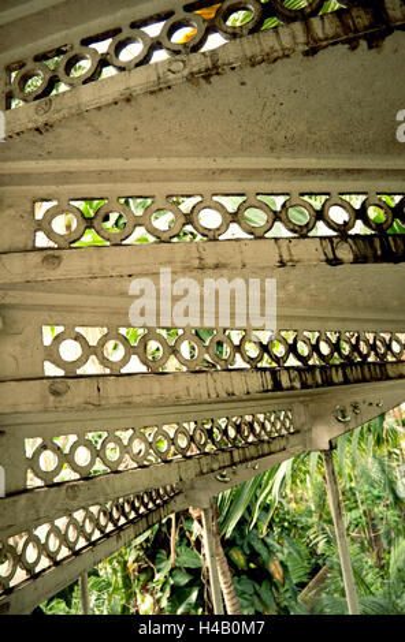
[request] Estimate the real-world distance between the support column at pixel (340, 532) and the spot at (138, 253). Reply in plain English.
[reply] It's about 2.08 m.
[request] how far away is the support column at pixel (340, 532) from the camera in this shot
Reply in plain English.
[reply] That's 2.97 m.
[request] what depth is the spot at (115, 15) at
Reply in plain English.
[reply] The spot at (115, 15) sits about 1.28 m away.
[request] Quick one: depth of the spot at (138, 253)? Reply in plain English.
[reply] The depth is 1.31 m.
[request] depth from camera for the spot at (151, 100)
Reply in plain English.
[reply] Approximately 1.25 m.
